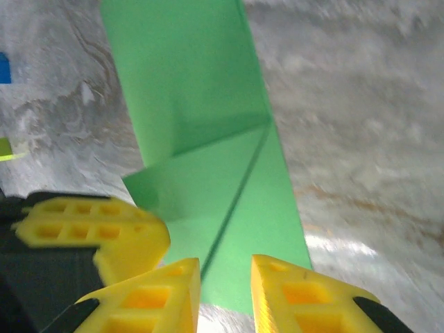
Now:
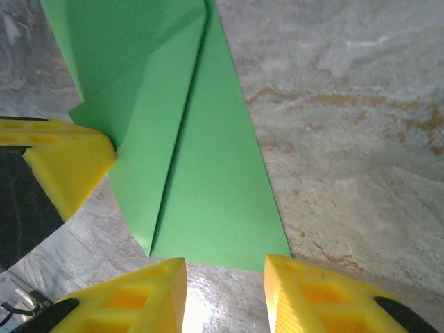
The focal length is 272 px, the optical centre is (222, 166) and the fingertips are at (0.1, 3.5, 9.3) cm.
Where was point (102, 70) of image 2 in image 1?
[168, 145]
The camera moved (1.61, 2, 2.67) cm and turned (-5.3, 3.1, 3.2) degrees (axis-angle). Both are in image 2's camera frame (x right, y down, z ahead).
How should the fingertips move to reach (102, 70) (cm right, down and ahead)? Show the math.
In image 1: (168, 145)
Lens distortion: small
Without the rotation = (168, 145) rotated by (5.3, -3.1, -3.2) degrees = (150, 123)
Shift in y = 123 − 70 = 53 px
Pixels from centre = 123 − 166 = -43 px
Depth = (focal length × move down − pixels from centre × move ahead) ÷ shift = (272 × 2 − (-43) × 2.67) ÷ 53 = (544 − (-114.81)) ÷ 53 = 658.81 ÷ 53 = 12.4 cm
Right of the camera = (x − centre x) × depth ÷ focal length = (102 − 222) × 12.4 ÷ 272 = -5.5 cm
Down from the camera = (y − centre y) × depth ÷ focal length = (70 − 166) × 12.4 ÷ 272 = -4.4 cm
Offset = (right, down, depth) − fingertips = (-5.5, -4.4, 12.4) − (0.1, 3.5, 9.3) = (-5.6, -7.9, 3.1) cm
Would closing now pinch that exact spot? no
